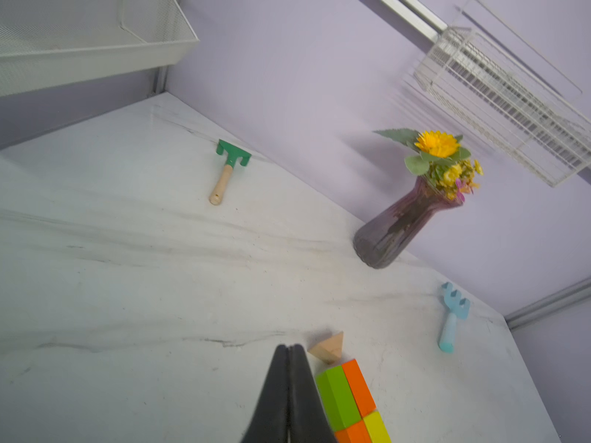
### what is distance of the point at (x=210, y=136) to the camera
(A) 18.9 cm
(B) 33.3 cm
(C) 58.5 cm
(C)

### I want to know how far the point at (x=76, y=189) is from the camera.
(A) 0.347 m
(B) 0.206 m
(A)

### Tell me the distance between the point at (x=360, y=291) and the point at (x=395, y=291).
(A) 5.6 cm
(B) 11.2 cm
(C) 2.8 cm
(B)

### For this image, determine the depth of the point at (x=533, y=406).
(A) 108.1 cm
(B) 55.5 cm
(B)

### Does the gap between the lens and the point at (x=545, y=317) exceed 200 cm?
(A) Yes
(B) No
(B)

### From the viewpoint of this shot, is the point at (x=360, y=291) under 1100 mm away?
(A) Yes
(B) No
(A)

